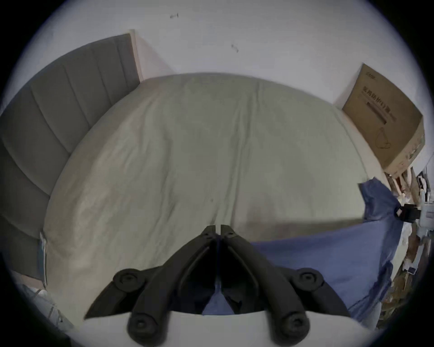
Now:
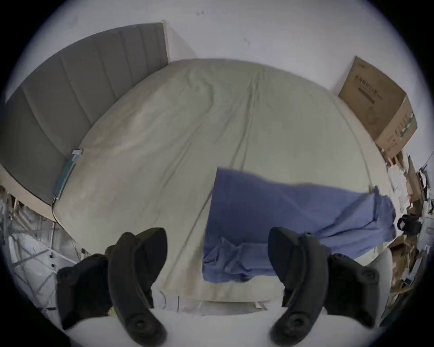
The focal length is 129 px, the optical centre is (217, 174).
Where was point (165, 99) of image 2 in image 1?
[106, 170]
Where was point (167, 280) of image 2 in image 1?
out of view
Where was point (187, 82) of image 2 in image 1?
[138, 128]
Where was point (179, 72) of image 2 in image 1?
[139, 103]
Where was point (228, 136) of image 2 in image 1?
hidden
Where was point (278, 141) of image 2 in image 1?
hidden
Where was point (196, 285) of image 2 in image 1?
out of view
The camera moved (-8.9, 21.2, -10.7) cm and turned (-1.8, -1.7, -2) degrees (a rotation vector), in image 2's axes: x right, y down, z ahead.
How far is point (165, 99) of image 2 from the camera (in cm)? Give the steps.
Same point in image 1: (106, 170)
Lens distortion: too large to triangulate
Depth by eye ≈ 34.1 cm
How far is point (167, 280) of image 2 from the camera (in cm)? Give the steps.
Same point in image 1: out of view, so can't triangulate
Depth by eye ≈ 13.1 cm
